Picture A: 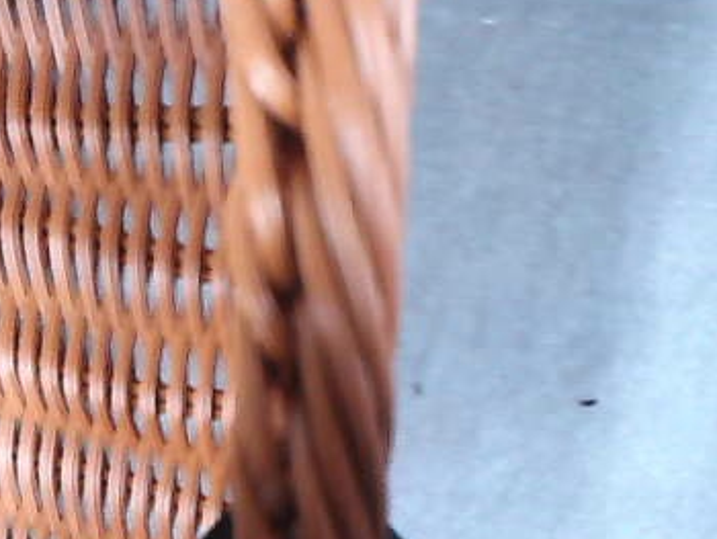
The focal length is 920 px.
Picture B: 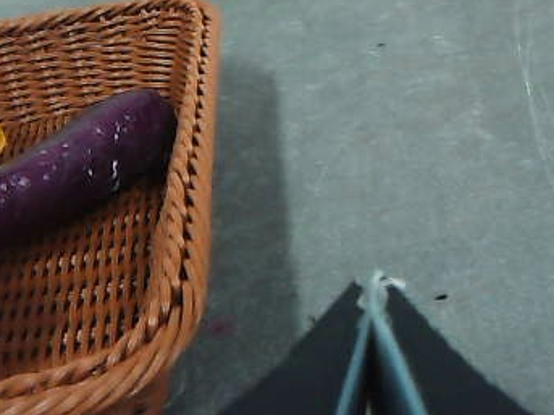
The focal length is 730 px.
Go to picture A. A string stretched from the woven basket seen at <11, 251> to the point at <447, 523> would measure 0.175 metres.
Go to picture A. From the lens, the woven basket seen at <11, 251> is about 0.183 metres away.
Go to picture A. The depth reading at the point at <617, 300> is 0.290 metres.
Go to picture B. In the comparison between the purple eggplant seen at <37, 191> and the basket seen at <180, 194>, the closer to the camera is the basket.
